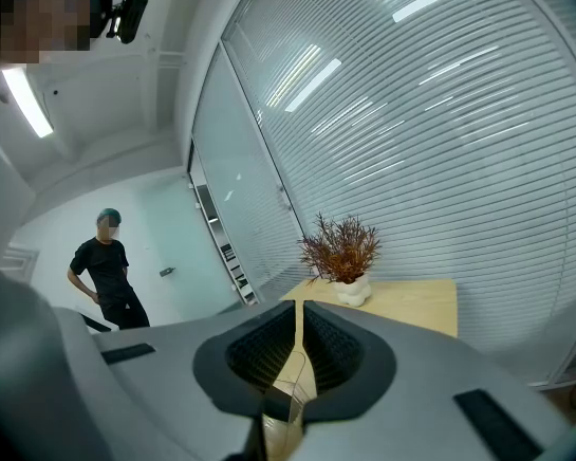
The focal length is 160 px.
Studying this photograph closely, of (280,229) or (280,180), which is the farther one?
(280,229)

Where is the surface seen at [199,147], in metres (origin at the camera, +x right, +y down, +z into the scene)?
(-0.958, -0.872, 1.465)

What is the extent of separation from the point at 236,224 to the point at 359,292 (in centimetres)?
114.5

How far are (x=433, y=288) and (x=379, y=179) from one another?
1.157 ft

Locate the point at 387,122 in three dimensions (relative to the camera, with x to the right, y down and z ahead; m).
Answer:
(0.267, -0.293, 0.331)

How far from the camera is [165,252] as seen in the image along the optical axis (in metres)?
1.972

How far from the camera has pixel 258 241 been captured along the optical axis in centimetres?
112.3

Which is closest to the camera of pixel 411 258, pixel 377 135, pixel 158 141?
pixel 377 135

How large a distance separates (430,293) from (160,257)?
271.4cm

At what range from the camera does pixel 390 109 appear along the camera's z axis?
0.309 m

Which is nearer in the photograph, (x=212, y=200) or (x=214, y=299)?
(x=212, y=200)

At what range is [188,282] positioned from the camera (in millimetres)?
2071

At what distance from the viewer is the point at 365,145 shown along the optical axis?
40.4cm

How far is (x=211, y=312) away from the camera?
2.170m

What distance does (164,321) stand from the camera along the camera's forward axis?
5.821ft

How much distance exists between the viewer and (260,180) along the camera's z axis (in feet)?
2.764

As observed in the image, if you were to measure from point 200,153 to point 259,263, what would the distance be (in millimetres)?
1313

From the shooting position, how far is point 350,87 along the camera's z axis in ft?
1.156

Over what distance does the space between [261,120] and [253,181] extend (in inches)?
13.50

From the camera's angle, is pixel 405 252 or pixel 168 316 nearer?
pixel 405 252

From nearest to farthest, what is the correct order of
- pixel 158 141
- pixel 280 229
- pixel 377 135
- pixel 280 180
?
pixel 377 135
pixel 280 180
pixel 280 229
pixel 158 141

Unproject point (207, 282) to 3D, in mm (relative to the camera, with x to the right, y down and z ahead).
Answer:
(-1211, 791, 2229)

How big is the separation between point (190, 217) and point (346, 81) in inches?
100.05
